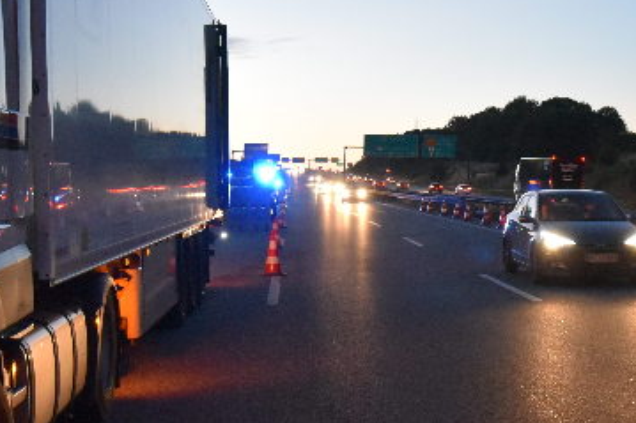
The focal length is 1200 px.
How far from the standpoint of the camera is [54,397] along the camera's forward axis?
6.54 metres

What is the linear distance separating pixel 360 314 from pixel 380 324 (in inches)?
41.1

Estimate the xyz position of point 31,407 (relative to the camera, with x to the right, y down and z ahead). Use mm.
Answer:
(-1401, 963, 5959)

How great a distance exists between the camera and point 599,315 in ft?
46.2

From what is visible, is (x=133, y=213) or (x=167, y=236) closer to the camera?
(x=133, y=213)

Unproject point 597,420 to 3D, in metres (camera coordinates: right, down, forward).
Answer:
(1.88, 1.40, 7.96)

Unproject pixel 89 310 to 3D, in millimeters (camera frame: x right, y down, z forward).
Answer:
(-1468, 640, 7822)

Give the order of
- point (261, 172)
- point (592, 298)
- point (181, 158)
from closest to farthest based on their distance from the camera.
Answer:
1. point (181, 158)
2. point (592, 298)
3. point (261, 172)

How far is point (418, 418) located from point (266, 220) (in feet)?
114

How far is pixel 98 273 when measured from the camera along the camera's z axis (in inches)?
329

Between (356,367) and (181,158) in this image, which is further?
(181,158)

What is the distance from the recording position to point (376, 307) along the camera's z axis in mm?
15231

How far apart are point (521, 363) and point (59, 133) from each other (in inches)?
212

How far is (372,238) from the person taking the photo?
32.5m

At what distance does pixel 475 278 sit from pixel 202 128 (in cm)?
660

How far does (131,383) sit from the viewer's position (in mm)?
9839

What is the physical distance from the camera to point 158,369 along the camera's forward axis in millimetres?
10536

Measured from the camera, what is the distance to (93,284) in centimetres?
813

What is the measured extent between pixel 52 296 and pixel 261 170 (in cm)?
4148

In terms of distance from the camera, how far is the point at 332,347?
11.6 metres

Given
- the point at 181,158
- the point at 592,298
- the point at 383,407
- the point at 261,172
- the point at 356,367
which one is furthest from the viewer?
the point at 261,172

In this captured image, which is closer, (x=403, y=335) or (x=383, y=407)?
(x=383, y=407)

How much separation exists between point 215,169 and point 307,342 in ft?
16.6
